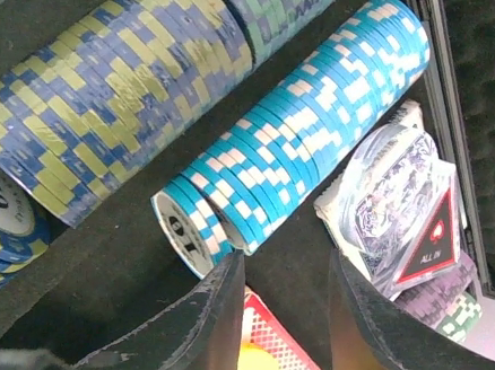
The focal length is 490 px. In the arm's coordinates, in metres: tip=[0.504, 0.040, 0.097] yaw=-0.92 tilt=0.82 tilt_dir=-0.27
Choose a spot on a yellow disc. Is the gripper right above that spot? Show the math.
Yellow disc: at (257, 368)
Spot straight below the gripper: (256, 245)
Error right in the image ≈ 0.001 m
Error up in the image ≈ -0.056 m
Image right, in the arm's axes = (cos(yaw), sin(yaw)) = (cos(-0.92), sin(-0.92)) = (0.606, -0.796)
Image up, in the arm's axes = (-sin(yaw), cos(yaw)) = (0.796, 0.606)
Move = error right × image right + error up × image up = 0.001 × (0.606, -0.796) + (-0.056) × (0.796, 0.606) = (-0.044, -0.035) m
Target = tip + move = (0.504, 0.040) + (-0.044, -0.035) = (0.460, 0.005) m
Length of the move = √((-0.044)² + (-0.035)²) = 0.056 m
Lined up (within 0.02 m)? 0.056 ≥ 0.02, so no
